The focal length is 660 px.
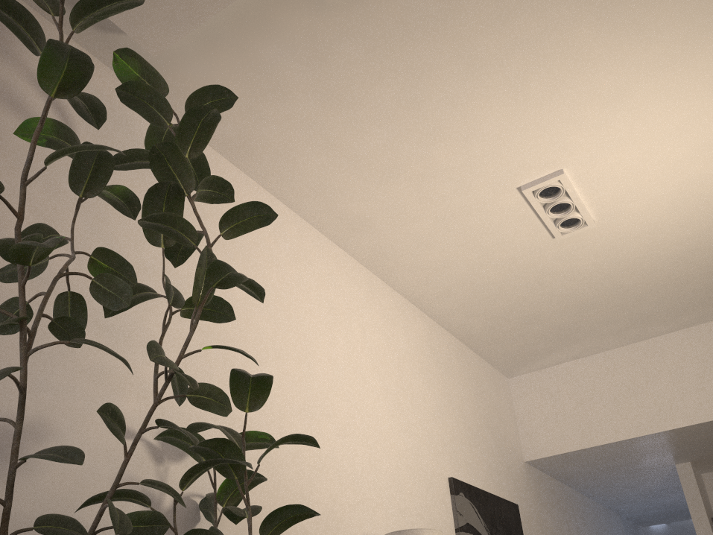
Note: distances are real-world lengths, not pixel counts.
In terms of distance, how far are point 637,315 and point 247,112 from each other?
373cm

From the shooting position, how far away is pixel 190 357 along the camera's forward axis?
2.77m

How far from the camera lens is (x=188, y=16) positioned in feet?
8.74

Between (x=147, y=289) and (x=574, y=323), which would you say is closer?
(x=147, y=289)

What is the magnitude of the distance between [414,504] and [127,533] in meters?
2.72

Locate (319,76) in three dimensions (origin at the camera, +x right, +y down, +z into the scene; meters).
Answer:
(-0.17, -0.89, 3.12)

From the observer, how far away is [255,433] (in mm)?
2520

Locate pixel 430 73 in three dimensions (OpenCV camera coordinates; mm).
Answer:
(345, -907, 3145)

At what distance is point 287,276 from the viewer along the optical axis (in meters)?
3.64

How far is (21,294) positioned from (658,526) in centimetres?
991

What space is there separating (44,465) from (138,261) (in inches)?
36.8

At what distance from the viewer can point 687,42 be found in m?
3.09

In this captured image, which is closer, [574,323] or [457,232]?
[457,232]

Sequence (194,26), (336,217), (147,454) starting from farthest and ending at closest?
(336,217) → (194,26) → (147,454)

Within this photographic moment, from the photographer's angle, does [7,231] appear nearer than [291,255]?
Yes

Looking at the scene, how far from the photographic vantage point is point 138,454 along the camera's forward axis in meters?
2.37

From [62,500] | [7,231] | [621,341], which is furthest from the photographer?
[621,341]

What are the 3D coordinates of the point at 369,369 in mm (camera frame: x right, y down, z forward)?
(83, 637, 4071)

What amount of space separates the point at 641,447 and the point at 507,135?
365 centimetres

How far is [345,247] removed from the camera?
4.31 meters

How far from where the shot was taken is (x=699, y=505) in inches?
241

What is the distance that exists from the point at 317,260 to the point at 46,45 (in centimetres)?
269

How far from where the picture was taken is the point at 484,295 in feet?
16.3
